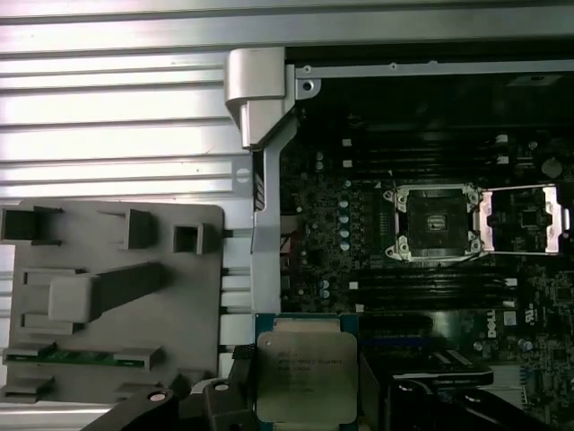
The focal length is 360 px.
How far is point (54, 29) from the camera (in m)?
0.387
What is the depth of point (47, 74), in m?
0.385
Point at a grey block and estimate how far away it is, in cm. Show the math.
Location: (154, 296)
Endpoints: (110, 401), (112, 202)
Size in the image = √((112 - 110)² + (401 - 202)²) = 199 px
Physical size ≈ 20.4 cm
Depth = focal length · physical size / size in the image = 360 · 20.4 / 199 = 36.9 cm
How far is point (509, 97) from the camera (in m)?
0.270
